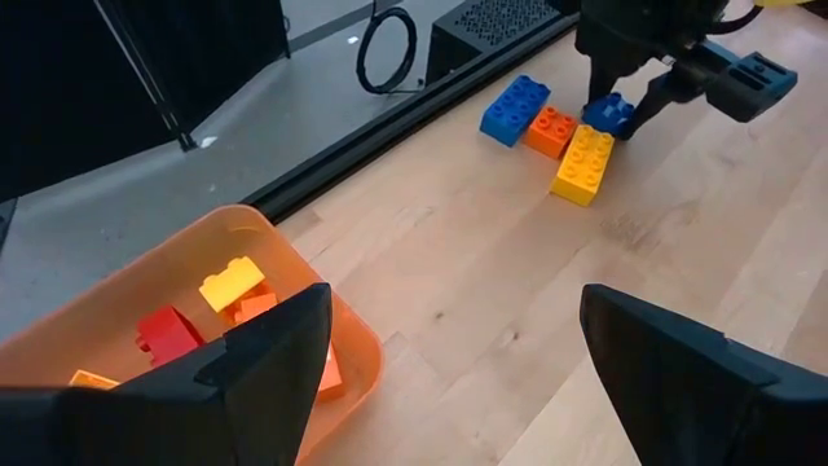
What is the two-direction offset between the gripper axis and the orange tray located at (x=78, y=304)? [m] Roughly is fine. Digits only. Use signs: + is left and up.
(0.17, -0.04)
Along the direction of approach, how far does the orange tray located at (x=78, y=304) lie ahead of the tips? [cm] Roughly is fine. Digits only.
7
